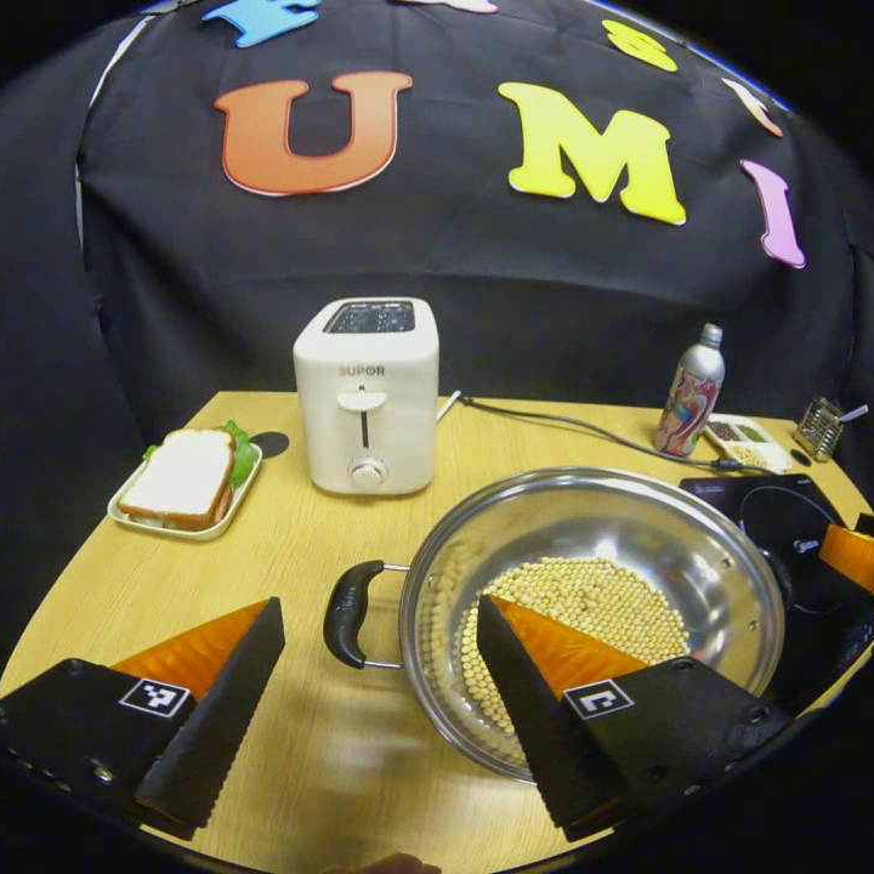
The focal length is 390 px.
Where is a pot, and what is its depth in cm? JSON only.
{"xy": [558, 511], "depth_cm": 27.3}
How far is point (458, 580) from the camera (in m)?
0.240
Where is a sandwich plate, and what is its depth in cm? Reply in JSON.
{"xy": [117, 514], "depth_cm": 29.4}
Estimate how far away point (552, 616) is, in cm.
23.2
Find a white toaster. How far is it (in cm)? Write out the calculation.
Pixel: (364, 350)
Endpoints: (299, 395), (436, 395)
Span in the image = 436 - 299 = 137 px
True span: about 11.0 cm
Distance = focal length * true span / span in the image = 390 * 11.0 / 137 = 31.3 cm
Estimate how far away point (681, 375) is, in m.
0.363
